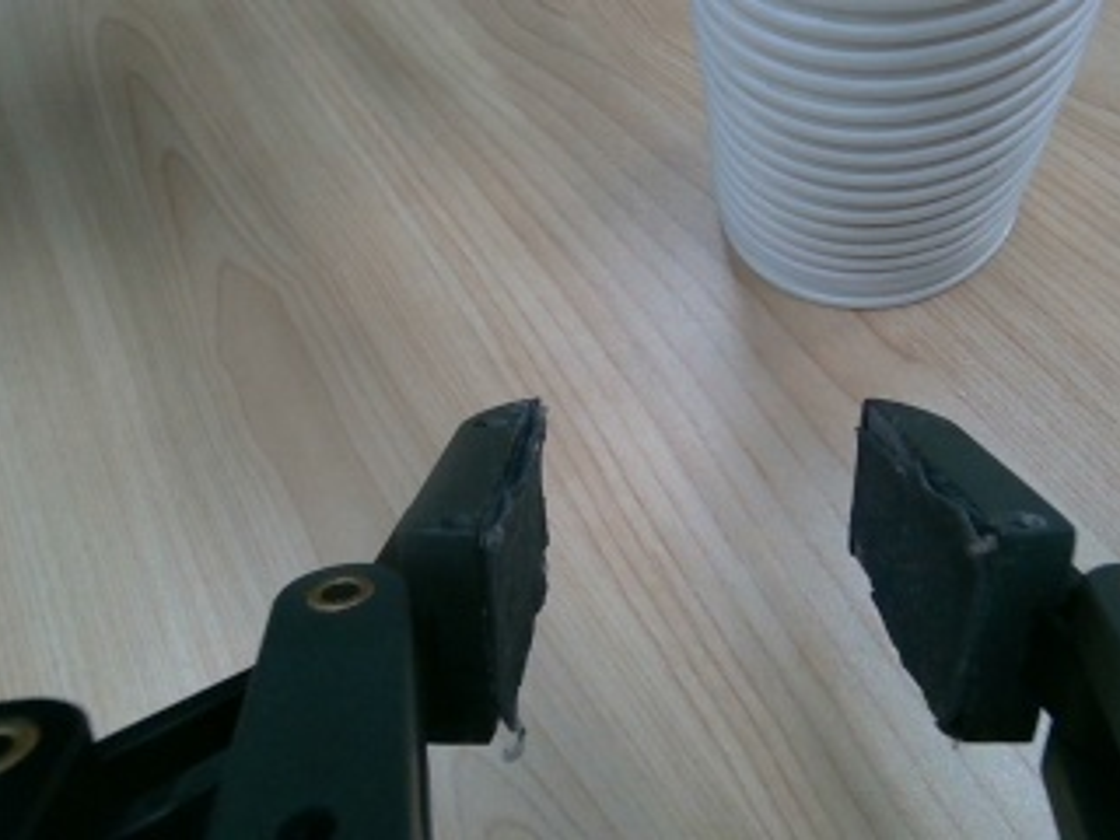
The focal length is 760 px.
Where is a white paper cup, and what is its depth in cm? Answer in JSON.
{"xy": [883, 99], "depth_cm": 12.3}
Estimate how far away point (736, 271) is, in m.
0.190
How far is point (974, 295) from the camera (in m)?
0.175
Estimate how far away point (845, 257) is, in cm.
16.2
